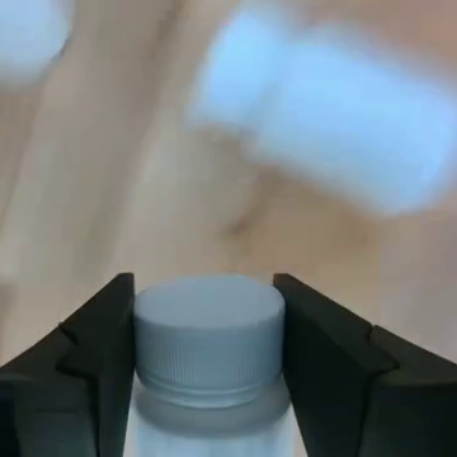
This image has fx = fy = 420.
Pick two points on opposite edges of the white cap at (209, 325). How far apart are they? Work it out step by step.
True size ≈ 3.3 cm
Endpoints: (209, 276), (209, 406)
Apparent size = 406 - 276 = 130 px
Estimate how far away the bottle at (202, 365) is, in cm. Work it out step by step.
True size ≈ 3.2 cm
Endpoints: (137, 365), (281, 365)
Apparent size = 281 - 137 = 144 px
Depth = focal length × true size / apparent size = 420 × 3.2 / 144 = 9.3 cm
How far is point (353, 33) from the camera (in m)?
0.141
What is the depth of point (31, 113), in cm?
15.7
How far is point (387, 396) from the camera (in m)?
0.057
